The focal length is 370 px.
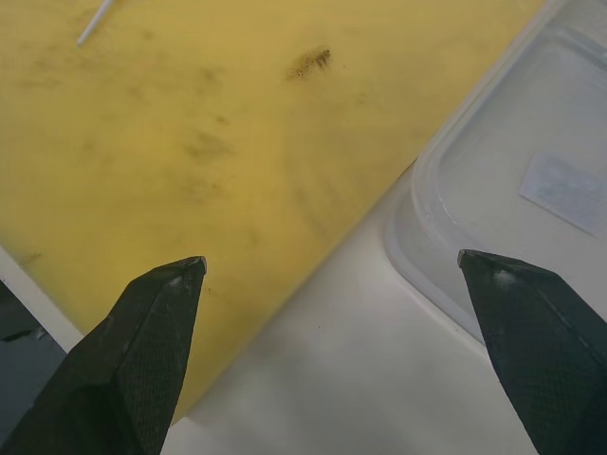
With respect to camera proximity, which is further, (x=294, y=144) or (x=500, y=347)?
(x=294, y=144)

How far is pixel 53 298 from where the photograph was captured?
0.132 m

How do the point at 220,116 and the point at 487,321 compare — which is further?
the point at 220,116

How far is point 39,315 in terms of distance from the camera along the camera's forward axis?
130 mm

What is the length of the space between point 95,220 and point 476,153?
17.2cm

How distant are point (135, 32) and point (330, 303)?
157 mm

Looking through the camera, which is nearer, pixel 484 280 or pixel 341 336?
pixel 484 280

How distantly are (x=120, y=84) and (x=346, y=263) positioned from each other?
0.128 metres

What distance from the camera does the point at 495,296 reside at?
0.281 feet

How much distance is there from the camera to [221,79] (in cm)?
17.1

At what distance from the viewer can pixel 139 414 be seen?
0.063 metres

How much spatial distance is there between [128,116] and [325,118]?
0.287ft

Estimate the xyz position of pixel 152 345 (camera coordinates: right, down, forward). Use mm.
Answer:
(-28, 22, 69)

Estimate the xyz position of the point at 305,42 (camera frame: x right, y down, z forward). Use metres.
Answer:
(0.001, -0.093, 0.184)

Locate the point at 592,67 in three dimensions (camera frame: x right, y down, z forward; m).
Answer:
(0.164, -0.091, 0.207)

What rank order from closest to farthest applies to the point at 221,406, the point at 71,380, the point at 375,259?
the point at 71,380
the point at 221,406
the point at 375,259

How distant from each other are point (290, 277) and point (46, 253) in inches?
3.62

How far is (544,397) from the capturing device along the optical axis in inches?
2.75

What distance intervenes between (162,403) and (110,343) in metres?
0.019

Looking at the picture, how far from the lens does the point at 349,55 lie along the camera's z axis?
185 mm

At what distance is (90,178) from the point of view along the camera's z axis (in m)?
0.148

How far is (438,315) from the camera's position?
0.153m

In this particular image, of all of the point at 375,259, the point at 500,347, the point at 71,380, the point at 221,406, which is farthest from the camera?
the point at 375,259
